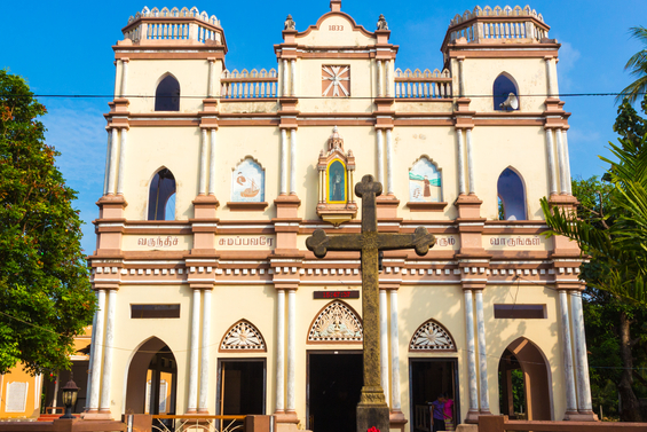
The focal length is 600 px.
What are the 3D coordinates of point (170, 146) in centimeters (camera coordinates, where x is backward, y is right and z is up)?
(-1660, -421, 188)

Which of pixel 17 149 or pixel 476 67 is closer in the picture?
pixel 17 149

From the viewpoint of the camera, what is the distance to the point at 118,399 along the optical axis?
14.5 meters

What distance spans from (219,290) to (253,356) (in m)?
1.93

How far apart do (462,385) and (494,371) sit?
86 centimetres

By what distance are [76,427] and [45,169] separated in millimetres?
10795

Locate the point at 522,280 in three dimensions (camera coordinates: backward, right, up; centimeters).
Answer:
(-1570, 510, -168)

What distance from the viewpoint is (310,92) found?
1723 centimetres

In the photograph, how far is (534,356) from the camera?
16.4 metres

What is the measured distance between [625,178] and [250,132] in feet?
34.8

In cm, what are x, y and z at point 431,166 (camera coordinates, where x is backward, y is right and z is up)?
(-1672, 289, 129)

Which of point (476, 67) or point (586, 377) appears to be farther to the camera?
point (476, 67)

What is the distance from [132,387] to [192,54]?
370 inches

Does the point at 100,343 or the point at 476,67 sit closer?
the point at 100,343

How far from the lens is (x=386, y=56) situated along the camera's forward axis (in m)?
17.4

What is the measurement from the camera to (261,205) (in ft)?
52.6

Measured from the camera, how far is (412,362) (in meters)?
17.9

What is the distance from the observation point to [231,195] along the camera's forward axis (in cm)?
1630

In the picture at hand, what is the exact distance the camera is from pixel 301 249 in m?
15.6

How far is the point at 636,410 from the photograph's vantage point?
20.6 metres

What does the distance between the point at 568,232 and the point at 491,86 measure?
9.22 meters
